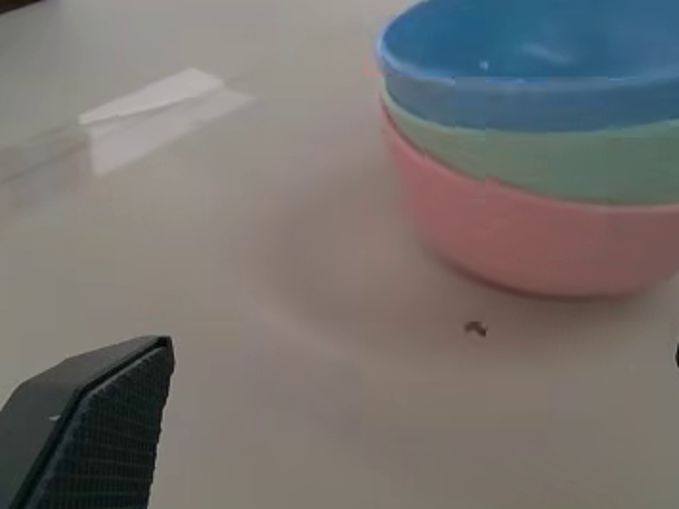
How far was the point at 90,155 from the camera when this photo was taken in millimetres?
366

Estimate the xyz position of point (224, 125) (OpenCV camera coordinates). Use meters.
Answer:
(-0.058, -0.065, 0.388)

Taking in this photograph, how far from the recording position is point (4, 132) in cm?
39.0

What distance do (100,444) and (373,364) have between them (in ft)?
0.543

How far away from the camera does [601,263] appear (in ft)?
0.765

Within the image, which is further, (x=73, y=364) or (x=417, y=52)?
(x=417, y=52)

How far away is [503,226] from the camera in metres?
0.235

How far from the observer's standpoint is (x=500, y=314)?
0.837 ft

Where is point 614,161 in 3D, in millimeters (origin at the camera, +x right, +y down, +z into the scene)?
(76, -26, 208)

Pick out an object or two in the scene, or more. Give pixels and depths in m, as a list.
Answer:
- mint-green plastic bowl [605, 152]: 0.207 m

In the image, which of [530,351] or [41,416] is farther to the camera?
[530,351]

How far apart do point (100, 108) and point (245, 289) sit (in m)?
0.194

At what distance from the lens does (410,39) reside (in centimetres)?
28.4

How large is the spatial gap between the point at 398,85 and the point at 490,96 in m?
0.035

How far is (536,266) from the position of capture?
0.242 metres

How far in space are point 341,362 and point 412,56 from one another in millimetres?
119

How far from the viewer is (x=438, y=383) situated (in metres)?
0.230

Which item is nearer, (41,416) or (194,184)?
(41,416)
